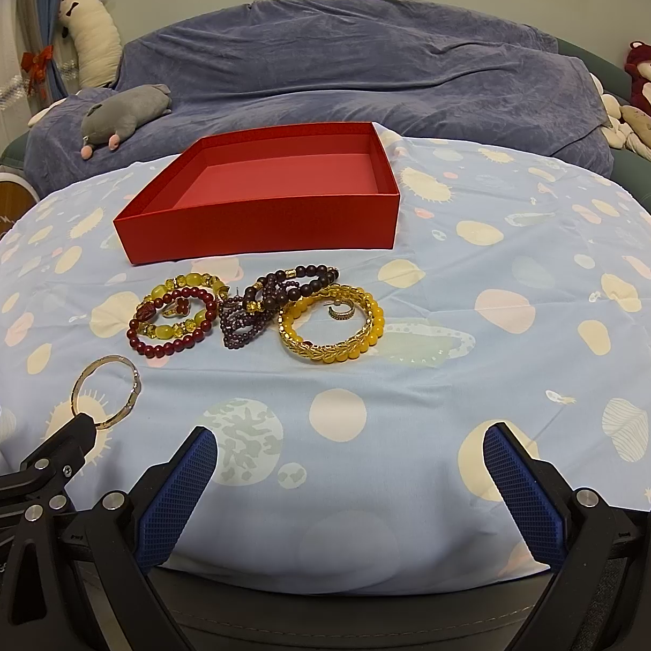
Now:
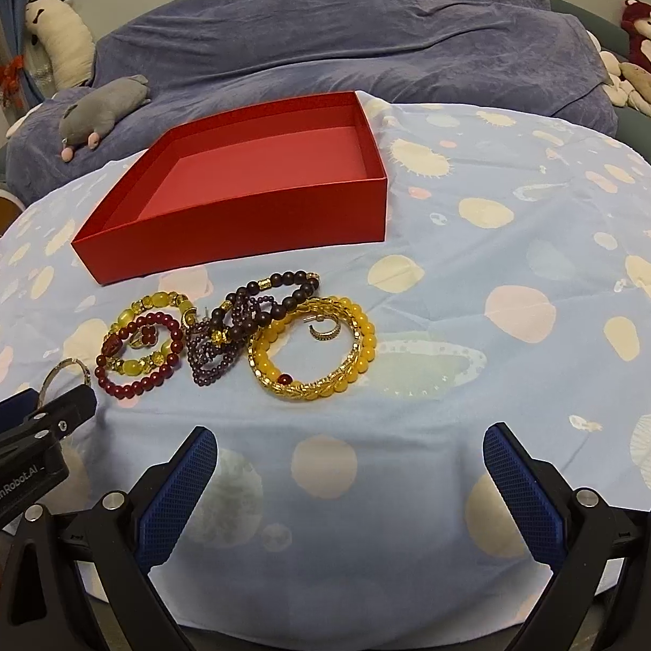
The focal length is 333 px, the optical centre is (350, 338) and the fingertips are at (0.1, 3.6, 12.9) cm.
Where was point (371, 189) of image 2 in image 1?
[385, 204]
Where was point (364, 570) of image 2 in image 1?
[370, 506]
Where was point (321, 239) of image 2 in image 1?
[338, 243]
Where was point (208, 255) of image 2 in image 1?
[237, 248]
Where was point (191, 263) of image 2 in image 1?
[221, 253]
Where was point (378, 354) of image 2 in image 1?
[386, 332]
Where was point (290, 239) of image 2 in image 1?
[311, 240]
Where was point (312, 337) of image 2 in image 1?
[330, 317]
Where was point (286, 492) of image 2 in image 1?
[303, 435]
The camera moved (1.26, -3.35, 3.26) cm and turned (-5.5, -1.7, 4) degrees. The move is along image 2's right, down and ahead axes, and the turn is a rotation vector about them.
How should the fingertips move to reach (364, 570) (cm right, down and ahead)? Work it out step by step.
Match in image 1: (370, 506)
Lens distortion: too large to triangulate
Depth by eye ~ 11.4 cm
Right of the camera ~ 0.6 cm
Down from the camera ~ 9.7 cm
Offset = (right, down, depth) - fingertips = (0.6, 9.7, 11.4) - (0.1, 3.6, 12.9) = (0.5, 6.1, -1.5) cm
If I closed now, would that point be between the fingertips? no
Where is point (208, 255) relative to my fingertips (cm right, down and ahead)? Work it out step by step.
Match in image 1: (237, 248)
Lens distortion: noticeable, but triangulation still works here
With the camera's turn undone = (237, 248) rotated by (5.5, 1.7, -4) degrees = (237, 222)
Shift in y = 222 - 255 = -33 px
Pixels from centre = 222 - 338 = -116 px
Depth = (focal length * move down - pixels from centre * move ahead) / shift = (333 * (-3.35) - (-116) * 3.26) / (-33) = (-1115.55 - (-378.16)) / (-33) = -737.39 / (-33) = 22.3 cm
Right of the camera ~ -10.4 cm
Down from the camera ~ -6.0 cm
Offset = (right, down, depth) - fingertips = (-10.4, -6.0, 22.3) - (0.1, 3.6, 12.9) = (-10.5, -9.6, 9.4) cm
If I closed now, would that point be between the fingertips? no
